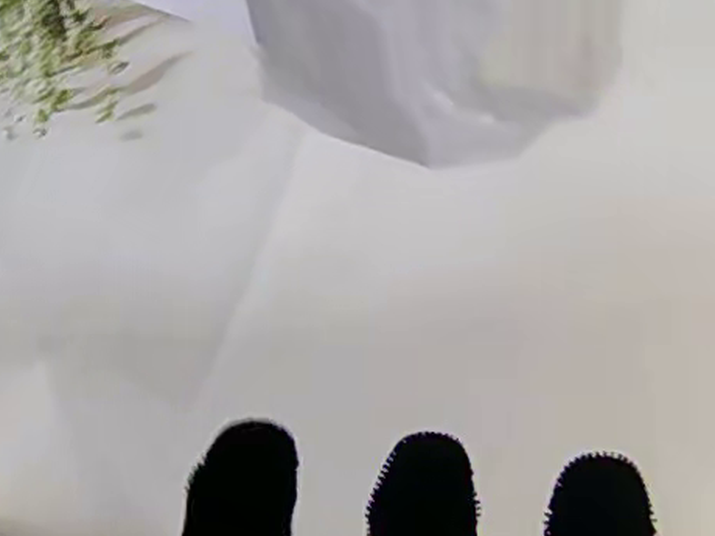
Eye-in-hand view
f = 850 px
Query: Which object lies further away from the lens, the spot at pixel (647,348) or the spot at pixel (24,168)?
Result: the spot at pixel (24,168)
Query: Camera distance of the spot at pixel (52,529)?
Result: 556 mm
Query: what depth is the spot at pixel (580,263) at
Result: 495 mm
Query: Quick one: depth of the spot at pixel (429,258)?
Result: 513 mm
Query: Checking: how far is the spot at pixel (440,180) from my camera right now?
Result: 519 mm
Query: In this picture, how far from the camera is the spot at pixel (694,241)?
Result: 483 mm
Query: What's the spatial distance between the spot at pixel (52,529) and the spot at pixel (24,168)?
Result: 253 mm
